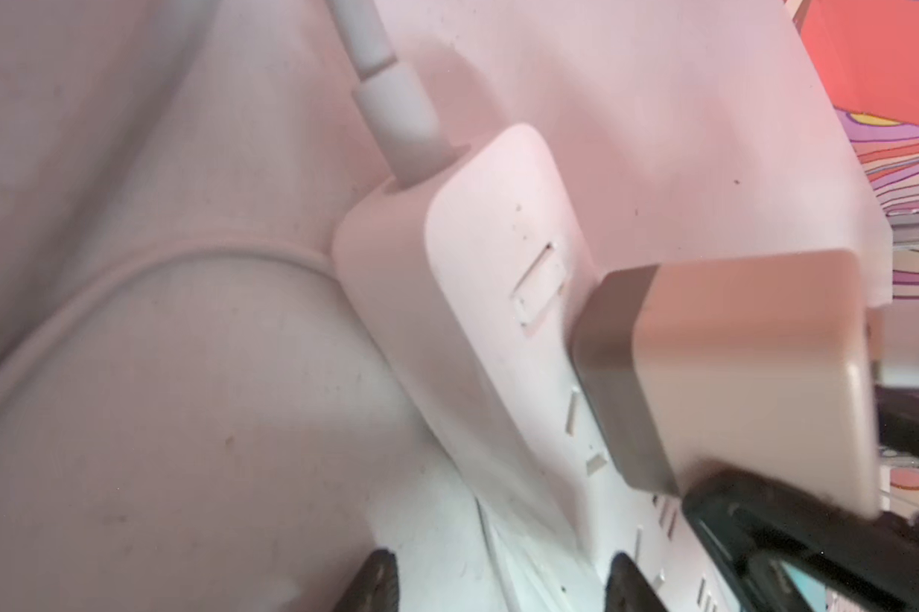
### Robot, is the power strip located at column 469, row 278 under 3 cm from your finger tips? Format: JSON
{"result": false}

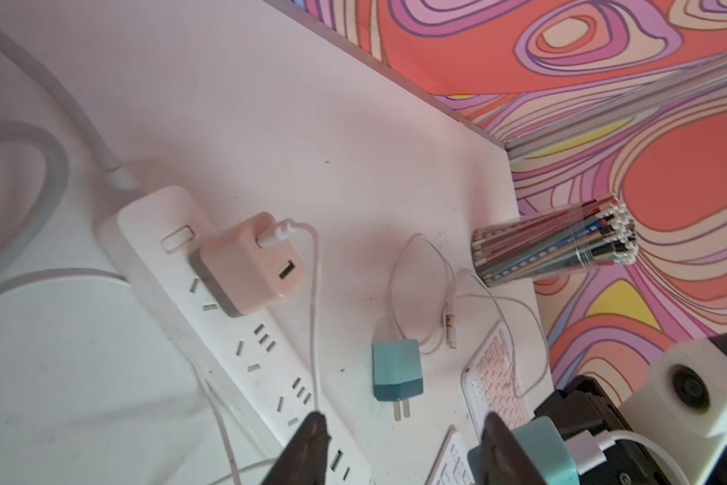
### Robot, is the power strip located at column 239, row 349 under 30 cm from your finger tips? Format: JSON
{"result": true}

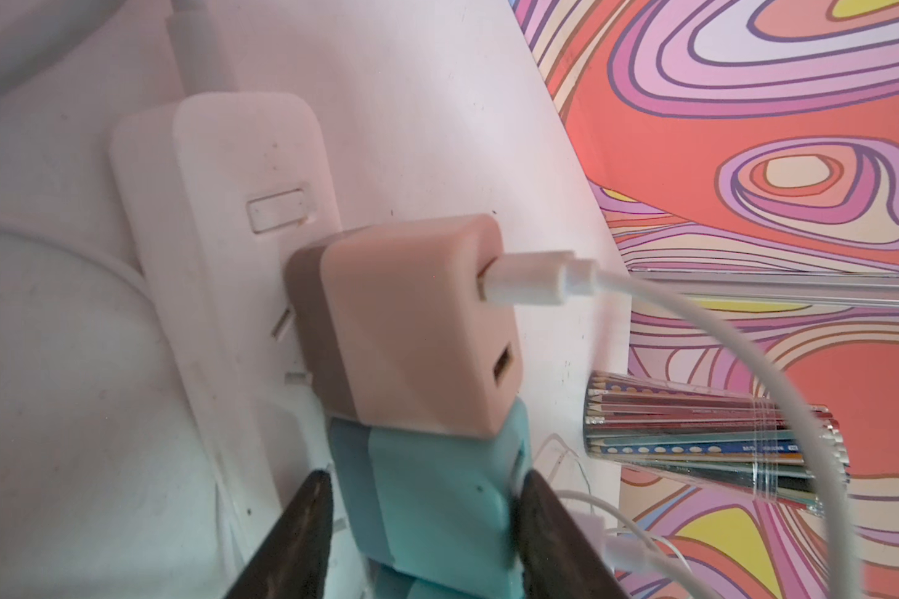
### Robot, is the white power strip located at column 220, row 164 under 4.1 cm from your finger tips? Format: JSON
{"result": false}

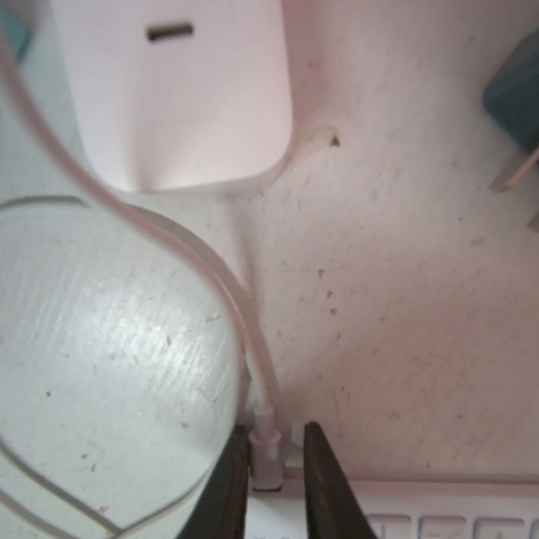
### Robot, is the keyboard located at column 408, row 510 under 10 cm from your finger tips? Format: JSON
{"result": true}

